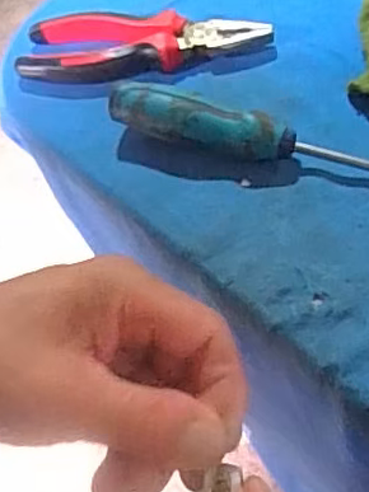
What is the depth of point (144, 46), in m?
0.450
